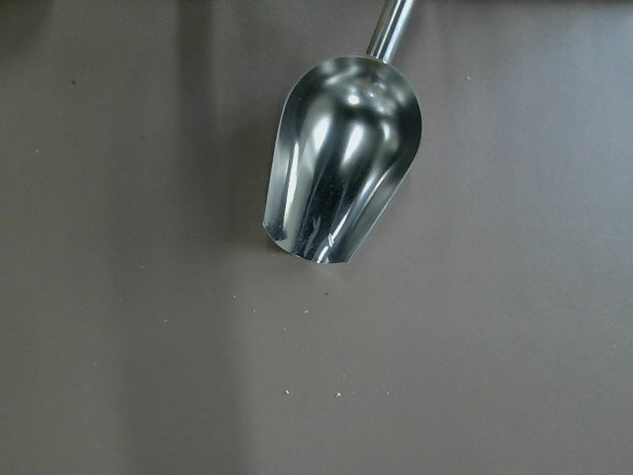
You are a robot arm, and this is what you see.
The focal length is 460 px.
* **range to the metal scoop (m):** 0.326
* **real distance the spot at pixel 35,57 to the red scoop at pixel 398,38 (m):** Not visible.
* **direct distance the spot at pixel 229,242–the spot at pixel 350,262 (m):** 0.093
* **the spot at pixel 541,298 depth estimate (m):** 0.357
